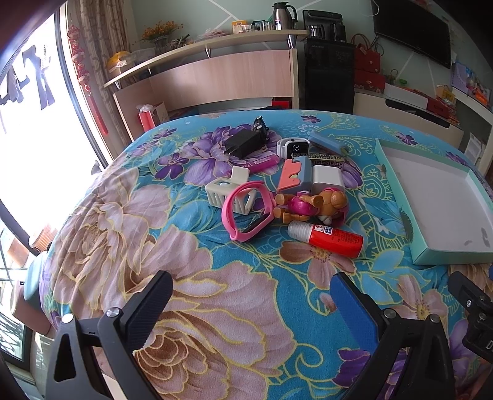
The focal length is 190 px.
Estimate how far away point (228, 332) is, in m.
0.13
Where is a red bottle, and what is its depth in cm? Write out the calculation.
Pixel: (336, 241)
Endpoints: (321, 248), (328, 226)
Span in pixels = √((328 − 321)² + (248 − 226)²) = 23 px
True span ≈ 2.1 cm
Depth = focal length × true span ÷ span in pixels = 190 × 2.1 ÷ 23 = 17.3 cm
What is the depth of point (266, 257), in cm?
17.5
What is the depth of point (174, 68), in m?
1.11
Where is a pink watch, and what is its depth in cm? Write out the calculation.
Pixel: (257, 224)
Endpoints: (224, 227), (271, 192)
Span in pixels = √((271 − 224)² + (227 − 192)²) = 59 px
True span ≈ 6.1 cm
Depth = focal length × true span ÷ span in pixels = 190 × 6.1 ÷ 59 = 19.6 cm
